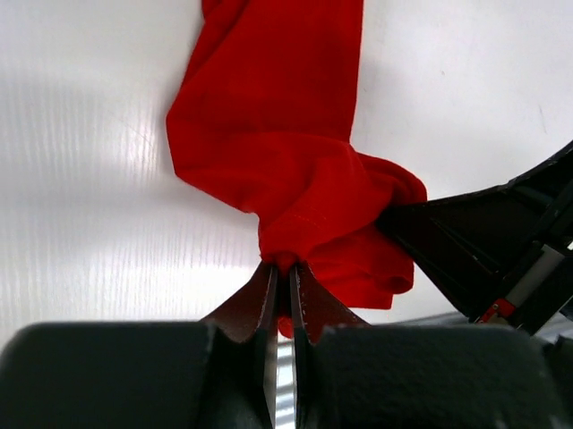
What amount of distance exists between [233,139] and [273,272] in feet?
0.43

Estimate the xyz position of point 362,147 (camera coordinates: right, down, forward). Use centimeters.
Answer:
(6.4, -6.4, 30.6)

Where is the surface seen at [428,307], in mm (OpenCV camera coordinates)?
(156, 97, 390)

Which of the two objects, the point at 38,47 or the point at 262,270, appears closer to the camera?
the point at 262,270

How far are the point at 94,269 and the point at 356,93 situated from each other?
22.8 cm

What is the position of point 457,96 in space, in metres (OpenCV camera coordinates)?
(0.168, -0.124, 0.349)

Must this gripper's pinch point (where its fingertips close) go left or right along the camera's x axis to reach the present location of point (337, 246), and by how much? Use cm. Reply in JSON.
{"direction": "right", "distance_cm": 2.8}

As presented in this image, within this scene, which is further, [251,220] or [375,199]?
[251,220]

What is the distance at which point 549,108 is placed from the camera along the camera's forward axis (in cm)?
42.9

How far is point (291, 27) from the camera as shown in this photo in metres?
0.24

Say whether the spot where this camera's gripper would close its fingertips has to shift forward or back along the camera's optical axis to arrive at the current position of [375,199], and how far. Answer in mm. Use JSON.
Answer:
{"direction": "forward", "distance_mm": 50}

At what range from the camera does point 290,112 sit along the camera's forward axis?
247mm

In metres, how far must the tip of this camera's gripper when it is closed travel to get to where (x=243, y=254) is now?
0.13

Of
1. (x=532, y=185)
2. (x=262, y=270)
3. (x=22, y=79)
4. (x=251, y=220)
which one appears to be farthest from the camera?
(x=251, y=220)

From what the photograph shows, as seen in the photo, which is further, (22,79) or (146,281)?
(146,281)

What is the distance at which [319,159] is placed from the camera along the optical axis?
0.19 metres

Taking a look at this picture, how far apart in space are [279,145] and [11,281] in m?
0.18

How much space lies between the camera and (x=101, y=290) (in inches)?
9.15

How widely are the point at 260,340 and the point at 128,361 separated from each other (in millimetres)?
34

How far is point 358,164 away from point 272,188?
5.0 cm

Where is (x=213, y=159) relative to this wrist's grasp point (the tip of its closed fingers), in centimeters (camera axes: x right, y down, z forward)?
(-4.6, -5.6, 7.3)

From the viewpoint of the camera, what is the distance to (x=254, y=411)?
72mm

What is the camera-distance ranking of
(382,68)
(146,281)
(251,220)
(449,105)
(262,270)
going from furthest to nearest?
(449,105), (382,68), (251,220), (146,281), (262,270)

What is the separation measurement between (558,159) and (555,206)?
0.02 m

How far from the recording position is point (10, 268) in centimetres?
20.7

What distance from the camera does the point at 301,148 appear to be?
0.642ft

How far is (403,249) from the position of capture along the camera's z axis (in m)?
0.20
